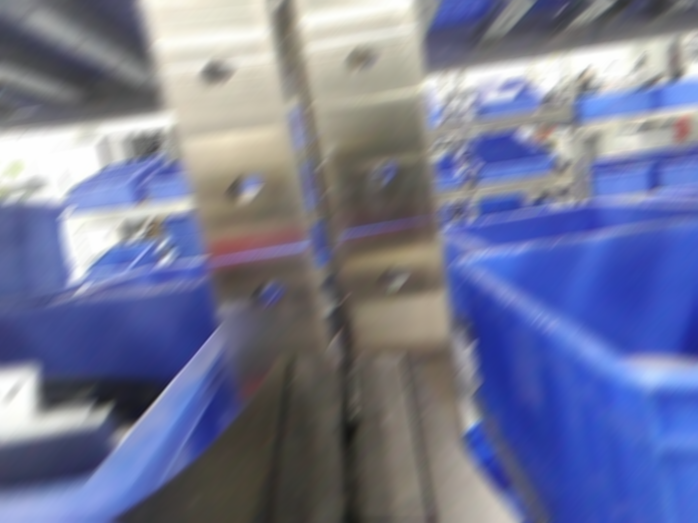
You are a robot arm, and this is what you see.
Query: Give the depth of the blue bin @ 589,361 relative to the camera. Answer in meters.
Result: around 0.291 m
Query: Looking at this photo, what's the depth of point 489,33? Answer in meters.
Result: around 0.909 m
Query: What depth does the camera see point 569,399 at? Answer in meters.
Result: around 0.339 m
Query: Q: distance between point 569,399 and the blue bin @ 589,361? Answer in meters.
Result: around 0.059 m
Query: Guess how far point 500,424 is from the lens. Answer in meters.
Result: around 0.550 m
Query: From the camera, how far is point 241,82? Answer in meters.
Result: around 0.217 m
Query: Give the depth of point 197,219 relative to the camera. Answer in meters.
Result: around 0.249 m
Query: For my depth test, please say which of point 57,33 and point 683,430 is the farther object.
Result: point 57,33
